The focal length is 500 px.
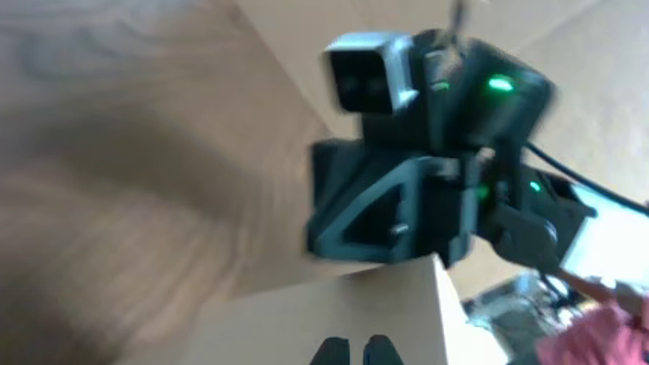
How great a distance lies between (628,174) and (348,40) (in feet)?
2.69

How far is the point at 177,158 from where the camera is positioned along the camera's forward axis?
52.4 cm

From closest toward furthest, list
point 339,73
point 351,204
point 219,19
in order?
point 351,204, point 339,73, point 219,19

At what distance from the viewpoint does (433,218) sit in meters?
0.29

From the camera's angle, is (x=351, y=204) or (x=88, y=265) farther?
(x=88, y=265)

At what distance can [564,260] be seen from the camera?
341 mm

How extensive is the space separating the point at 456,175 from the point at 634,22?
718 mm

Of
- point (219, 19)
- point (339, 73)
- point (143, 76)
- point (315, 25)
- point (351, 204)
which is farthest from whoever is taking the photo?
point (315, 25)

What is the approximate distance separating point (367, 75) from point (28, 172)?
260mm

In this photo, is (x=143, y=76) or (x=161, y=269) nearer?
(x=161, y=269)

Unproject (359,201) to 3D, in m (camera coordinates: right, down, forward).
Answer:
(0.018, 0.010, 0.250)

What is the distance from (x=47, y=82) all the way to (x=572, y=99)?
0.80m

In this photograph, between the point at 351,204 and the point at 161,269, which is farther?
the point at 161,269

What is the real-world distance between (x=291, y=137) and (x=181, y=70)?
0.23 m

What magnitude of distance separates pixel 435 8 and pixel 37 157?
2.235 feet

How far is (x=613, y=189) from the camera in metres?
0.90

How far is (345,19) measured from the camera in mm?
890

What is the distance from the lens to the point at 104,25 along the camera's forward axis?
544 mm

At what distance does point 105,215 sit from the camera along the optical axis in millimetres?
404

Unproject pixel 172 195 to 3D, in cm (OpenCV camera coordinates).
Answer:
(-14.6, 1.3, 48.7)

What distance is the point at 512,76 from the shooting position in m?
0.31

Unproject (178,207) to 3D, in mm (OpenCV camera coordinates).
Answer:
(-140, 24, 484)

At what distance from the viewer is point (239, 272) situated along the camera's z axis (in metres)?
0.51
